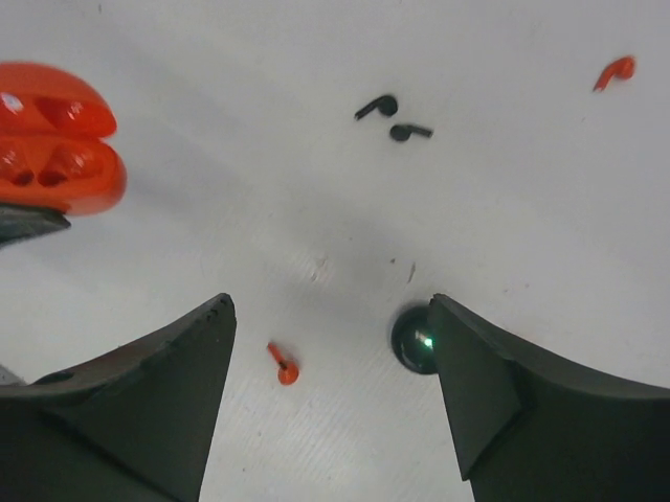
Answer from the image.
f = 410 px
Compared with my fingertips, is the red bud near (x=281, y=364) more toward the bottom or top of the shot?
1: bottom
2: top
1
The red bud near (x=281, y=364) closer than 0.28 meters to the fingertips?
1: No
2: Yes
2
